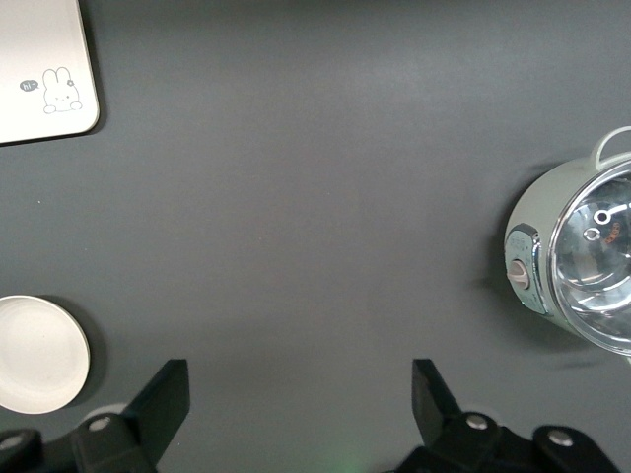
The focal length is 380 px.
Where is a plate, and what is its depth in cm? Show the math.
Position in the image: (44, 350)
Edges: (44, 300), (44, 412)
Size in pixels = 412 - 300 = 112 px
True size ≈ 18.9 cm
Depth = focal length * true size / size in pixels = 380 * 18.9 / 112 = 64.1 cm
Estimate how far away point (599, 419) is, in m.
0.61
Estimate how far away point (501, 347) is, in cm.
59.8
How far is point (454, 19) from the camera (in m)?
0.53
